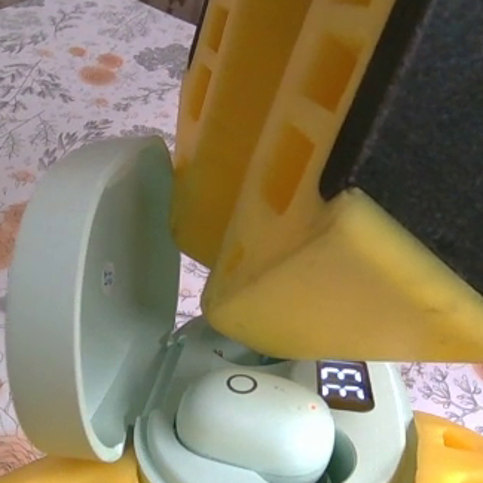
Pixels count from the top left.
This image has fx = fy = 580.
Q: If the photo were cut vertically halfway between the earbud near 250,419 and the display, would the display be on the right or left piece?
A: Right
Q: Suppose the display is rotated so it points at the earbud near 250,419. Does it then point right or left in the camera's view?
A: Left
